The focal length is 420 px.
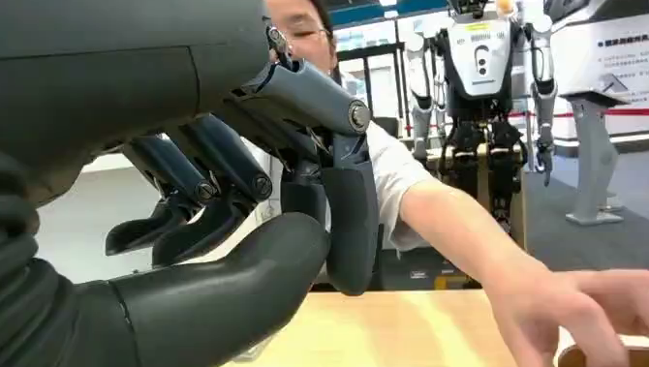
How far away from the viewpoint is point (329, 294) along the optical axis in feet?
1.94

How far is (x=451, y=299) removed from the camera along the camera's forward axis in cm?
53.6

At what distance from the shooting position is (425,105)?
5.987 ft

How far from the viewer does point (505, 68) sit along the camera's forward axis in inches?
70.08
